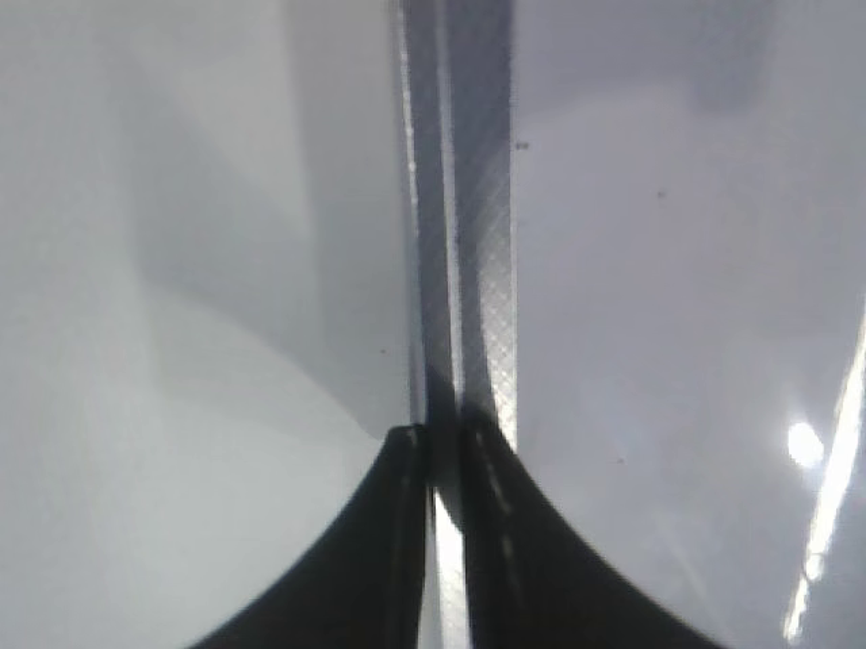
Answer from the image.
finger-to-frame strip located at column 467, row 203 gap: 5 centimetres.
